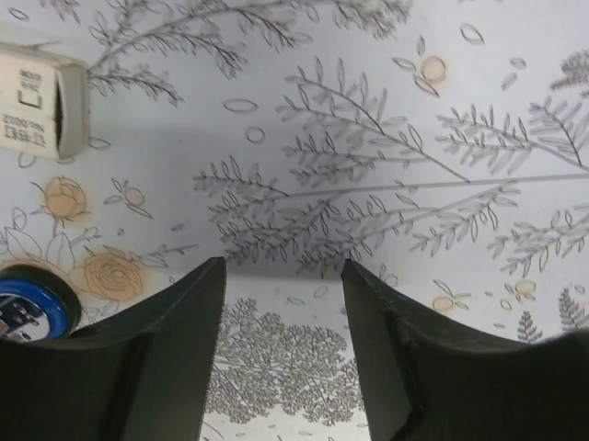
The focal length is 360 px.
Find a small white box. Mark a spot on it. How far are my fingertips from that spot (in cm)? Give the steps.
Where the fingertips would meet: at (284, 267), depth ≈ 14.9 cm
Small white box: at (43, 86), depth ≈ 12.2 cm
Ahead = object depth − fingertip depth = 12.2 − 14.9 = -2.7 cm
Right of the fingertips ≈ -8.2 cm
Down from the fingertips ≈ -6.5 cm
Straight-line distance = √(ahead² + right² + down²) = √((-2.7)² + (-8.2)² + (-6.5)²) = 10.8 cm
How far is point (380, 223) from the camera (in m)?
0.140
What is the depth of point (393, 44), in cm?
11.1
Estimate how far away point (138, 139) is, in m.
0.131
